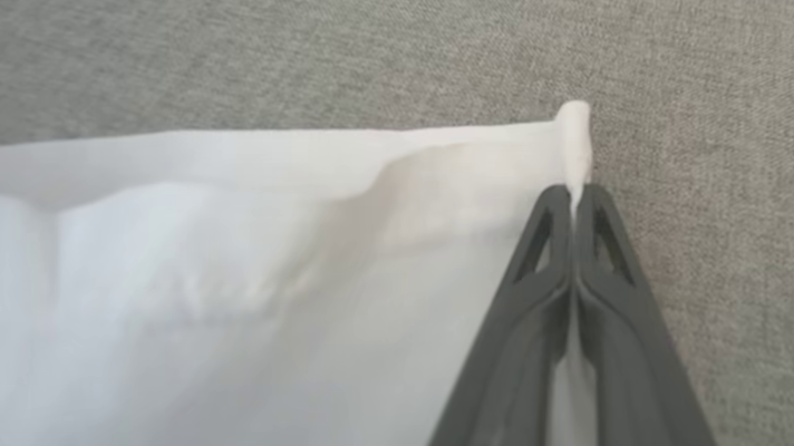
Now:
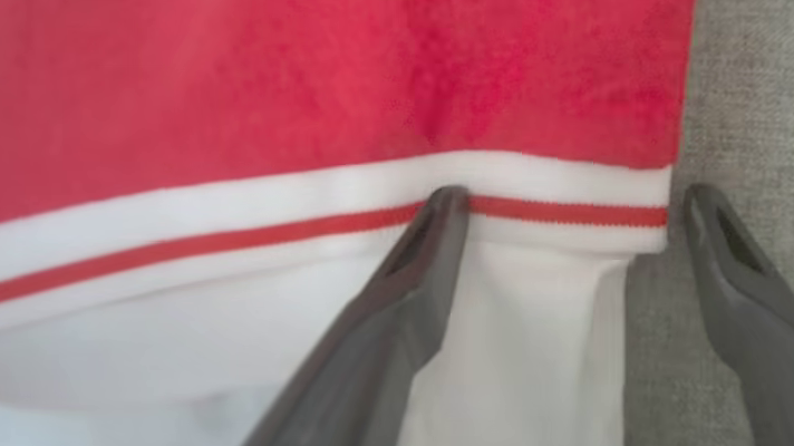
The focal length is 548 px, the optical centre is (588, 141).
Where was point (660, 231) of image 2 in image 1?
moved
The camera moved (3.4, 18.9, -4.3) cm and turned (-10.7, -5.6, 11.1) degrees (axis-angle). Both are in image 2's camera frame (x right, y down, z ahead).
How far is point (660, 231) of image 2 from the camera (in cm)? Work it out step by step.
Same point in image 1: it moved, so can't triangulate
Estimated depth ≈ 9.4 cm
